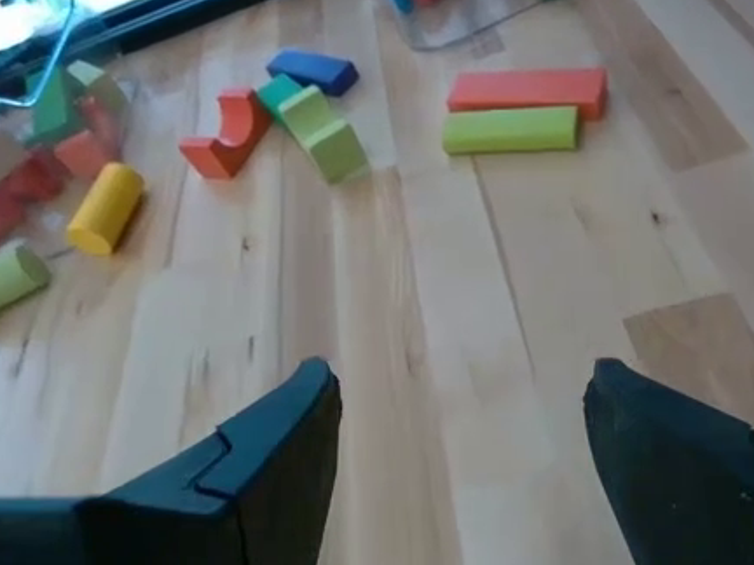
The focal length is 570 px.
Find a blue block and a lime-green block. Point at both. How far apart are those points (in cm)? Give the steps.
Blue block: pixel (316, 68), depth ≈ 40.6 cm
Lime-green block: pixel (533, 128), depth ≈ 31.2 cm
Offset in the image plane ≈ 15.2 cm
Depth offset = 40.6 - 31.2 = 9.4 cm
Distance = sqrt(offset in the image plane^2 + depth offset^2) = sqrt(15.2^2 + 9.4^2) = 17.9 cm
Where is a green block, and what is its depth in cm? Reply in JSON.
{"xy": [281, 89], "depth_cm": 40.4}
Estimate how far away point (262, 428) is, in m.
0.075
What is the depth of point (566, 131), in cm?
30.4
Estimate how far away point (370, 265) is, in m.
0.306
